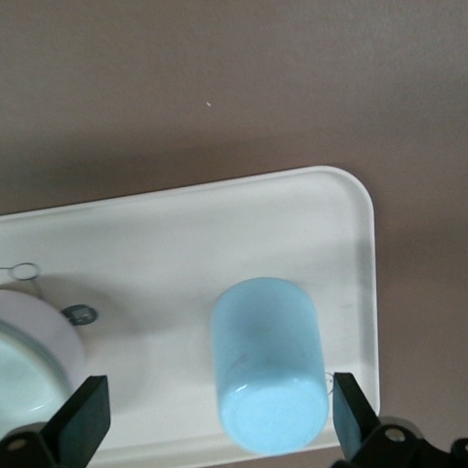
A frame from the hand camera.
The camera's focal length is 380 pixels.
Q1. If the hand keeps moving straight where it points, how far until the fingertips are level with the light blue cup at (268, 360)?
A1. around 2.4 cm

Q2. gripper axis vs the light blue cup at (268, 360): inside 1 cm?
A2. no

